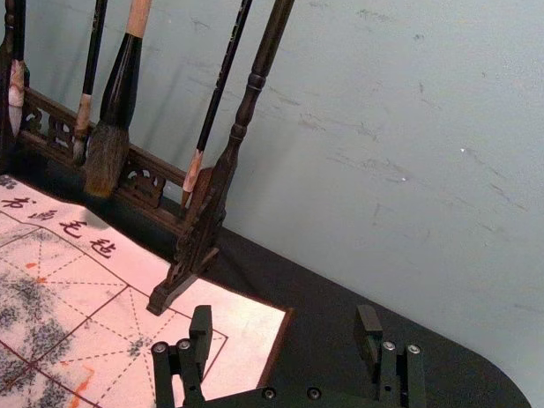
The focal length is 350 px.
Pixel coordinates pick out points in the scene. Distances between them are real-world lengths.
<question>How far are the spot at pixel (27,185) and the spot at pixel (330,19) from each other? No need to be exact.</question>
<answer>14 in</answer>
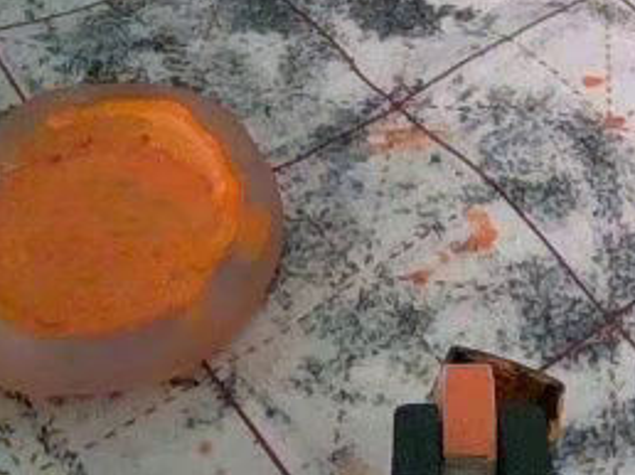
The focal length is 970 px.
<question>How far are the spot at pixel (274,94) and the spot at pixel (623,286) from each other? No need to be exact.</question>
<answer>5 in</answer>
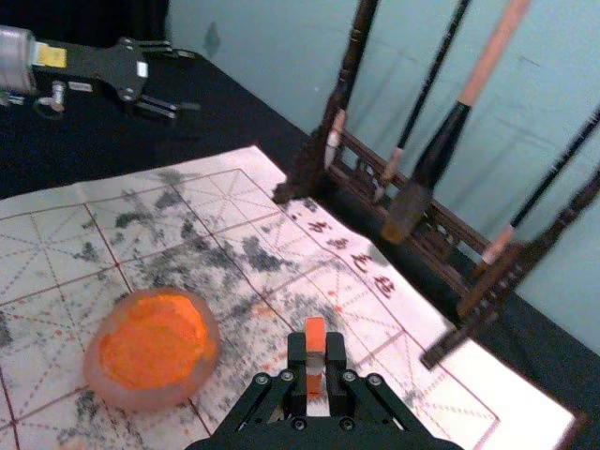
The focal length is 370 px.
<question>How far are the spot at pixel (562,339) and the spot at pixel (495,360) from each other? No need to be exact.</question>
<answer>4 in</answer>
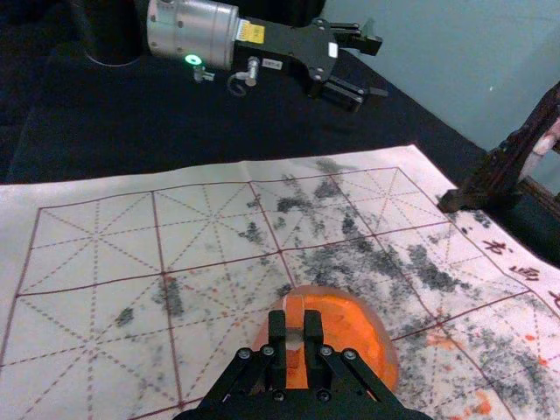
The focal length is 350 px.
<question>How far are the spot at pixel (108,208) and the spot at pixel (551,197) from each other? No need to be exact.</question>
<answer>16 in</answer>
